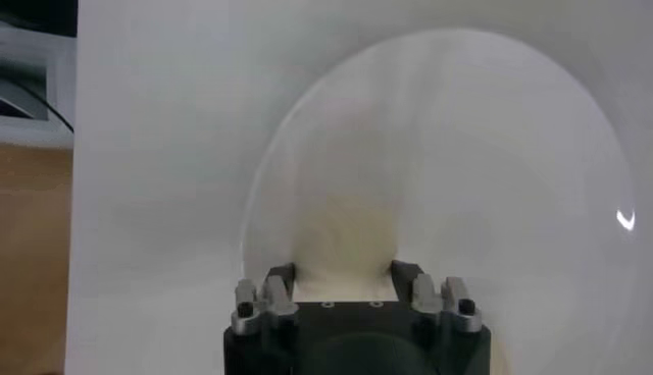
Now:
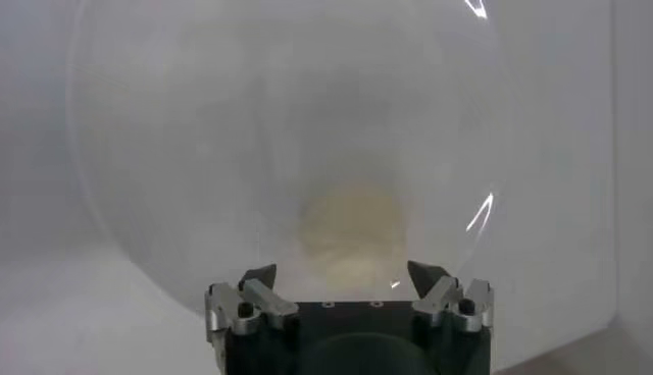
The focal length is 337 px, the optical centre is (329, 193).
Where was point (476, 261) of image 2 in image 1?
out of view
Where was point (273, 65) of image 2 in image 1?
[413, 190]
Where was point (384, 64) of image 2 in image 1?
[513, 201]
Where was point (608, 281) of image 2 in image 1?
out of view
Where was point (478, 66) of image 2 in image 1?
[605, 214]
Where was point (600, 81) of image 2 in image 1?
out of view
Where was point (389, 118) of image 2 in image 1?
[507, 252]
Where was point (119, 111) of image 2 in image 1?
[278, 217]
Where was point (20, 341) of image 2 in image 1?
out of view
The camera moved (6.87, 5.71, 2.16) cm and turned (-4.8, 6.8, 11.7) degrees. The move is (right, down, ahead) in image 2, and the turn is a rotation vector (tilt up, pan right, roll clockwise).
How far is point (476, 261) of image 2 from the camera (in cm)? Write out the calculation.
In image 1: out of view, so can't triangulate
Depth by eye ≈ 31.2 cm
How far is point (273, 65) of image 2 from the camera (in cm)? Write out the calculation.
In image 1: (413, 190)
Lens distortion: small
Without the rotation = (413, 190) rotated by (4.8, -6.8, -11.7) degrees = (367, 149)
Shift in x = 367 - 273 = 94 px
Pixels from centre = 367 - 329 = 38 px
Depth = (focal length × move right - pixels from centre × move ahead) / shift = (337 × 6.87 - 38 × 2.16) / 94 = (2315.19 - 82.08) / 94 = 2233.11 / 94 = 23.8 cm
